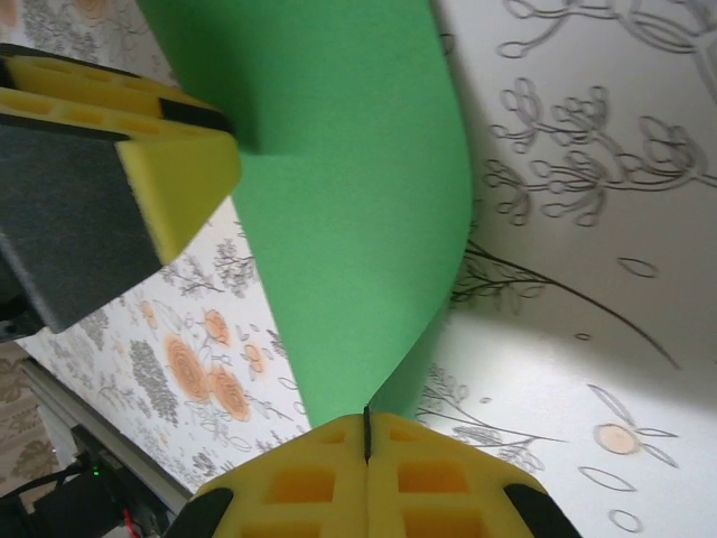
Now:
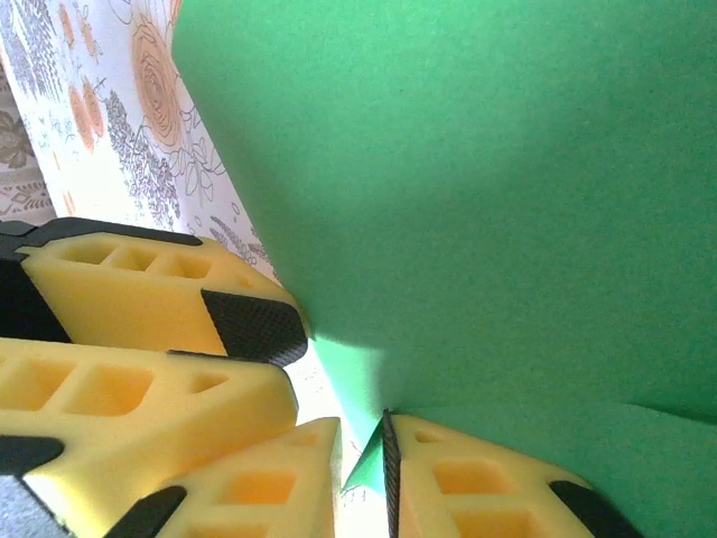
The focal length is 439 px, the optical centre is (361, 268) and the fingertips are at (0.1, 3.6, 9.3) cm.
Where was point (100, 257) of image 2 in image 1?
[69, 69]
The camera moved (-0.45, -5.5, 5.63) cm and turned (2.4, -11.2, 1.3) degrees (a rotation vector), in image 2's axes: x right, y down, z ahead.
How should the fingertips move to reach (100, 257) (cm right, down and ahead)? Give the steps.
In image 1: (69, 69)
Lens distortion: small
With the camera's turn undone = (69, 69) rotated by (-2.4, 11.2, -1.3) degrees = (180, 114)
Parallax in y = 114 - 257 = -143 px
Pixels from centre = 114 - 268 = -154 px
Depth = (focal length · move down - pixels from centre · move ahead) / parallax = (439 · (-5.5) - (-154) · 5.63) / (-143) = (-2414.5 - (-867.02)) / (-143) = -1547.48 / (-143) = 10.8 cm
Right of the camera = (x - centre x) · depth / focal length = (100 - 361) · 10.8 / 439 = -6.4 cm
Down from the camera = (y - centre y) · depth / focal length = (257 - 268) · 10.8 / 439 = -0.3 cm
Offset = (right, down, depth) - fingertips = (-6.4, -0.3, 10.8) - (0.1, 3.6, 9.3) = (-6.5, -3.9, 1.5) cm
Between the fingers? no
